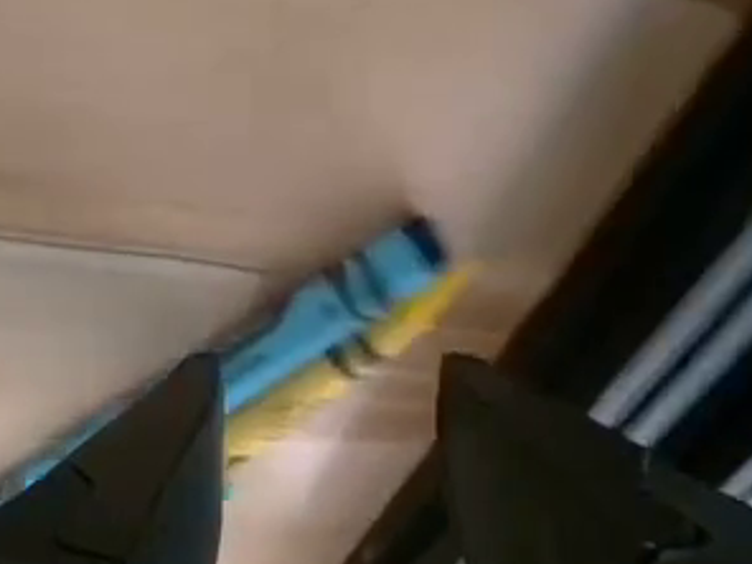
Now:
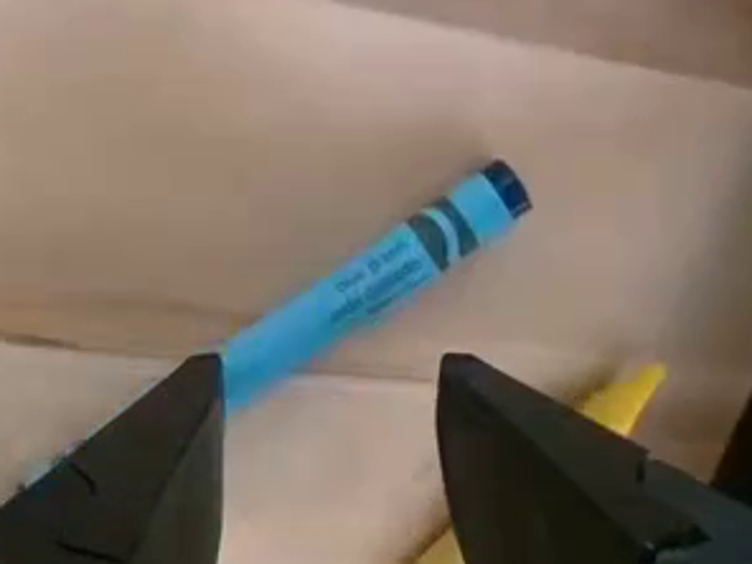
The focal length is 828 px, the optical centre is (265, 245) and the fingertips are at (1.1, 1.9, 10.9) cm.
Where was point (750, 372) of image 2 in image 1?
[559, 258]
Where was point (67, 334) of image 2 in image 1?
out of view
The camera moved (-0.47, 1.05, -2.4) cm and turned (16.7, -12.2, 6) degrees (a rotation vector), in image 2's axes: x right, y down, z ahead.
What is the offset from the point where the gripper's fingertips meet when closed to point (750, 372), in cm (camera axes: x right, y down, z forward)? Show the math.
In image 1: (559, 258)
Lens distortion: small
Without the rotation = (559, 258) rotated by (-16.7, 12.2, -6) degrees = (812, 477)
Shift in y = 477 - 372 = 105 px
Pixels from centre = 477 - 245 = 232 px
Depth = (focal length * move down - pixels from centre * move ahead) / shift = (828 * 1.05 - 232 * (-2.4)) / 105 = (869.4 - (-556.8)) / 105 = 1426.2 / 105 = 13.6 cm
Right of the camera = (x - centre x) * depth / focal length = (750 - 265) * 13.6 / 828 = 8.0 cm
Down from the camera = (y - centre y) * depth / focal length = (372 - 245) * 13.6 / 828 = 2.1 cm
Offset = (right, down, depth) - fingertips = (8.0, 2.1, 13.6) - (1.1, 1.9, 10.9) = (6.9, 0.2, 2.7) cm
Between the fingers? no
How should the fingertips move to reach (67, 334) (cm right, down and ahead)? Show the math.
In image 1: out of view, so can't triangulate
Depth by eye: about 11.4 cm
Right of the camera = (x - centre x) * depth / focal length = (67 - 265) * 11.4 / 828 = -2.7 cm
Down from the camera = (y - centre y) * depth / focal length = (334 - 245) * 11.4 / 828 = 1.2 cm
Offset = (right, down, depth) - fingertips = (-2.7, 1.2, 11.4) - (1.1, 1.9, 10.9) = (-3.8, -0.7, 0.5) cm
Between the fingers? maybe
